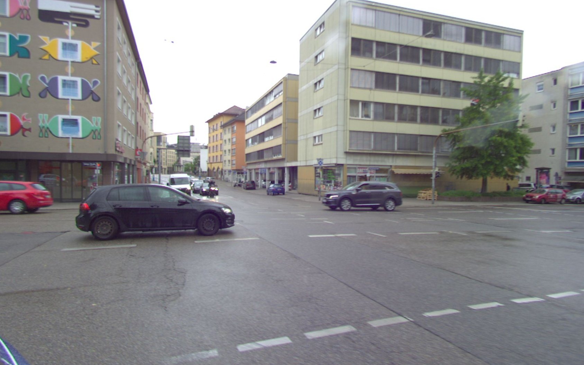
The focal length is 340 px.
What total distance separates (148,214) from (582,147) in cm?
4844

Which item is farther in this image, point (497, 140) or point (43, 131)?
point (497, 140)

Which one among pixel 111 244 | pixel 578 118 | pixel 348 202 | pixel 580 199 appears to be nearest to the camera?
pixel 111 244

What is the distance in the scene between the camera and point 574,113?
40828 millimetres

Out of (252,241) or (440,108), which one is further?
(440,108)

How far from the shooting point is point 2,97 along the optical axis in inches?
962

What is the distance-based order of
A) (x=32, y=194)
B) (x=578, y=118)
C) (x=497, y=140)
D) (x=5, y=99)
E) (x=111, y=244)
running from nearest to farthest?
(x=111, y=244), (x=32, y=194), (x=5, y=99), (x=497, y=140), (x=578, y=118)

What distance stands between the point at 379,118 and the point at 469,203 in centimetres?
1179

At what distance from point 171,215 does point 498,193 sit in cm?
4226

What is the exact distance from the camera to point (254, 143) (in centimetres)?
6636

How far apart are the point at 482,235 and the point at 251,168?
61547 mm

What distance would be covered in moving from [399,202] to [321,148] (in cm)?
1825

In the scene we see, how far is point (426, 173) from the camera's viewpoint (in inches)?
1470

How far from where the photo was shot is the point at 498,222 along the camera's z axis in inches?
685

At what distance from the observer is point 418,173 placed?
3724 cm

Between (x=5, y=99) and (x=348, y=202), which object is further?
(x=5, y=99)

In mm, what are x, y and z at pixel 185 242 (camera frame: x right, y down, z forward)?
(-2889, 1565, 9232)

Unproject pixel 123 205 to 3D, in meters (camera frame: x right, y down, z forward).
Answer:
(-4.39, 0.57, 8.84)

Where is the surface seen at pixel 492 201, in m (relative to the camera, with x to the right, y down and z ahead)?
(19.12, 1.77, 33.35)

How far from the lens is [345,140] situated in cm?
3417

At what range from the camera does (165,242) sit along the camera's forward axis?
912 centimetres

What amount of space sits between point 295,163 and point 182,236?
134 ft

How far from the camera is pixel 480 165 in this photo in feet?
106
